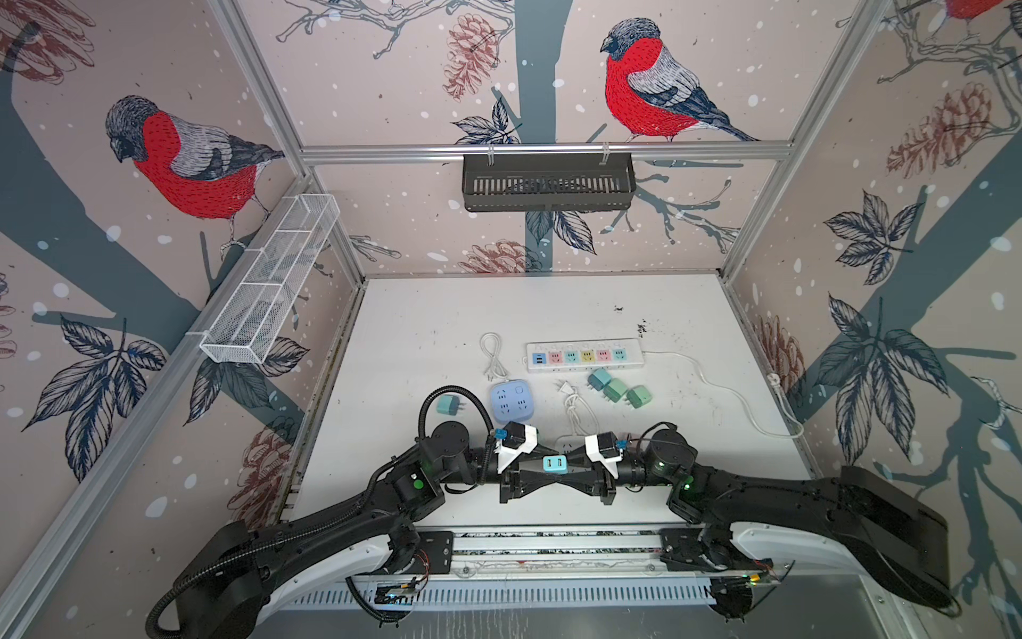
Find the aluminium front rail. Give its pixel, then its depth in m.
(521, 554), 0.761 m
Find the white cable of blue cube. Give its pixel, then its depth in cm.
(491, 342), 106.5 cm
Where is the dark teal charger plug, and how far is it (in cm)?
(600, 377), 96.9 cm
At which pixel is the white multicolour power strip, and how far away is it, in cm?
(586, 355), 100.6 cm
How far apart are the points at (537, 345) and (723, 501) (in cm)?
55.5
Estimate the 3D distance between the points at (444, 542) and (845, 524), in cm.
64.5
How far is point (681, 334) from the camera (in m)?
1.087
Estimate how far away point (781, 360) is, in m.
1.017
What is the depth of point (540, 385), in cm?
98.3
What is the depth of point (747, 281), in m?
1.183
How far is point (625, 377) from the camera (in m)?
0.995
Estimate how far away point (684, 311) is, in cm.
114.1
